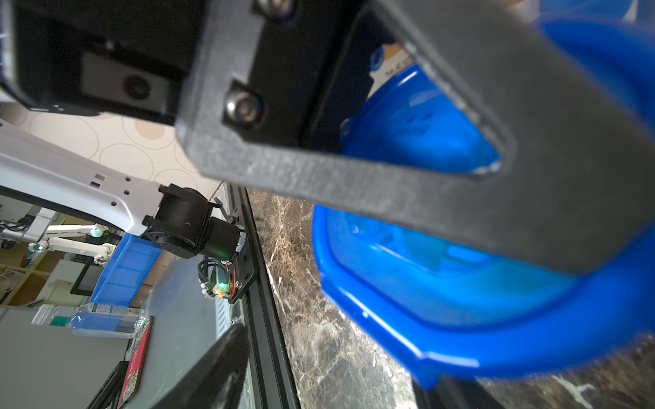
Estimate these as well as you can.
> How far does point (136,156) lie from the point of view of this shot, in centimetres? No need to be exact.
Around 57 cm.
> Please determine whether point (135,164) is closer to the camera than point (304,343). True or false?
false
> Range to point (67,211), in centimetres? No need to be exact.
The camera is 27 cm from point (67,211).
> Tell which is farther away: point (124,368) or point (325,324).
My answer is point (124,368).
> Range to point (232,307), in centimetres? No need to be exact.
Around 36 cm.
